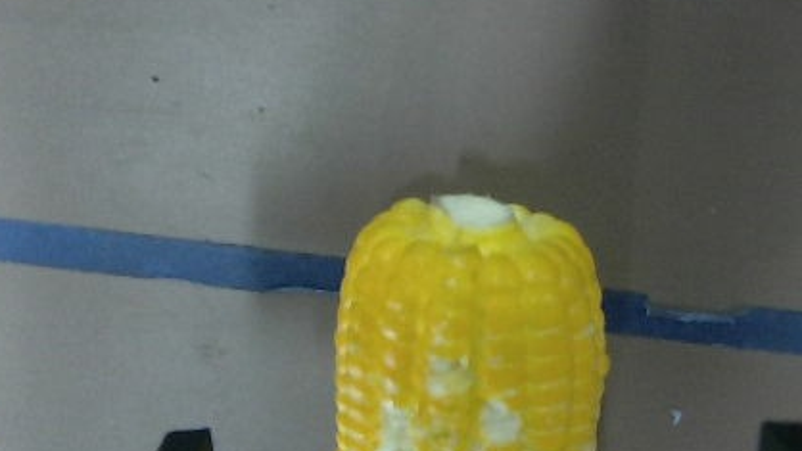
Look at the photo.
[request] In this image, how far are the gripper's fingertips from the corn at (471,325)? Tell me briefly.
[reply] approx 2.9 centimeters
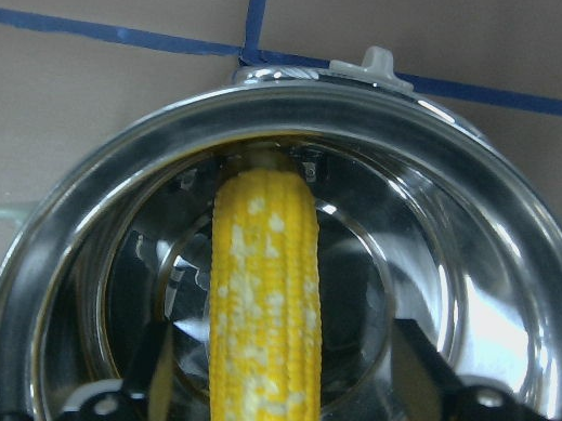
[request] In this image, how far are the gripper's fingertips from the pot at (438,237)? Tell me briefly.
[reply] approx 12.3 centimeters
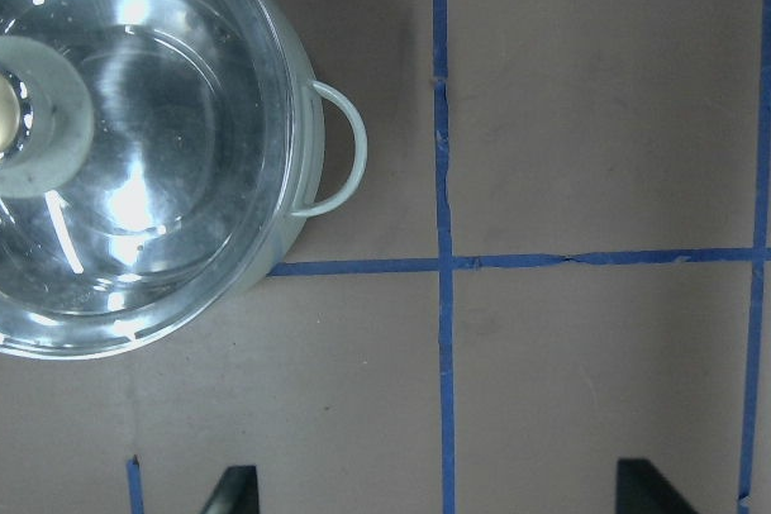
[request] In this image, how far are the gripper's fingertips from the lid at (138,94)? Tell me briefly.
[reply] approx 30.8 centimeters
